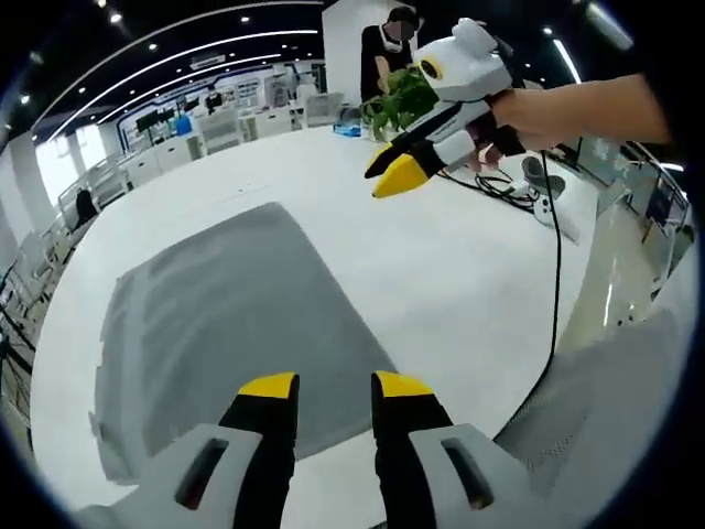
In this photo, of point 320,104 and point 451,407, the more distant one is point 320,104.
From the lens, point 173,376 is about 7.0 in away.
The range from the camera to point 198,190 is 20.7 in.
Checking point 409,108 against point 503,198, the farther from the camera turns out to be point 409,108.
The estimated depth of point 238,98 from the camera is 172.5 in.
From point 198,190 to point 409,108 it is 24.4 in.
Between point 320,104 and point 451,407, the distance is 117.0 in.
